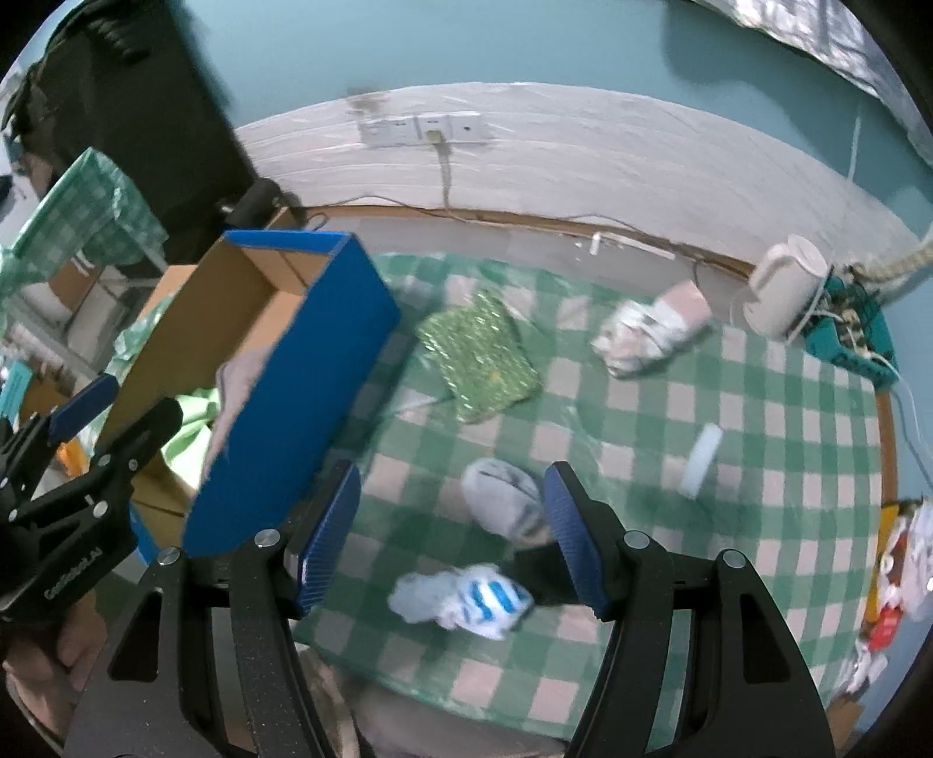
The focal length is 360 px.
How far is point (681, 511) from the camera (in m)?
0.243
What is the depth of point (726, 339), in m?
0.281
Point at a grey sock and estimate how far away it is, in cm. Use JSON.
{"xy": [502, 496], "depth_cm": 22.8}
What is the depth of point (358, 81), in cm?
63.0
